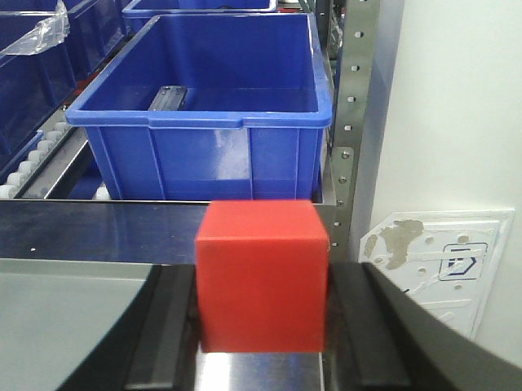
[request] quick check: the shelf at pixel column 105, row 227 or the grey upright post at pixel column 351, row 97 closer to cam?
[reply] It's the shelf.
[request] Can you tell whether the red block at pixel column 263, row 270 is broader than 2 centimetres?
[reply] yes
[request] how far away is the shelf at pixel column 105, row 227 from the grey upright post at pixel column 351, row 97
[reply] Approximately 42.5 centimetres.
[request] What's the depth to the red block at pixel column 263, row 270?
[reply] About 10.5 centimetres from the camera.
